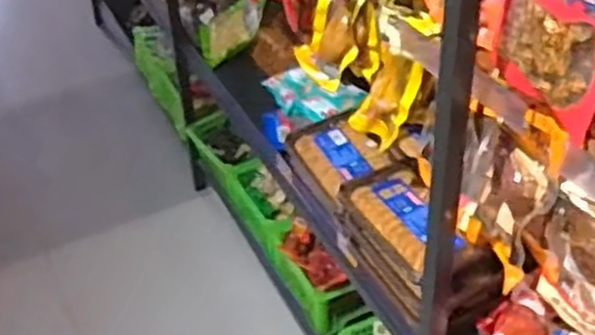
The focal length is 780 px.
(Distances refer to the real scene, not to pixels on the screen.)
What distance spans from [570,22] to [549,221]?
0.345 metres

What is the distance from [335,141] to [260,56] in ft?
1.404

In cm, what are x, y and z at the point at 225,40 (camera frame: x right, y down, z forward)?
(-18.4, -32.7, 200.6)

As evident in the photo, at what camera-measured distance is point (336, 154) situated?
1525 millimetres

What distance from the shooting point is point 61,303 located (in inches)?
90.53

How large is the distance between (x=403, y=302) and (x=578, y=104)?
23.32 inches

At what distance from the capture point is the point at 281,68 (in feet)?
6.041

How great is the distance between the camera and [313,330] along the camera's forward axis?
181.9cm

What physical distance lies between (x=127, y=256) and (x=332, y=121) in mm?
1006

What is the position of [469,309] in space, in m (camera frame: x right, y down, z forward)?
(0.288, 0.235, 1.296)

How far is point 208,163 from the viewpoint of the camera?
227.5cm

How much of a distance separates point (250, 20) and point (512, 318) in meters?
1.031

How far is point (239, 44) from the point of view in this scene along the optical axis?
78.76 inches

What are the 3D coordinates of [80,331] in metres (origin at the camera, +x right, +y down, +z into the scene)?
(-0.599, 0.453, 2.234)

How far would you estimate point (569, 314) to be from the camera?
3.384 ft

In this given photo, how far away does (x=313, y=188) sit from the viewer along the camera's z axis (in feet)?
5.048

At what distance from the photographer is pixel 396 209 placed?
1320 mm

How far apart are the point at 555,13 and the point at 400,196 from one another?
60.7 centimetres
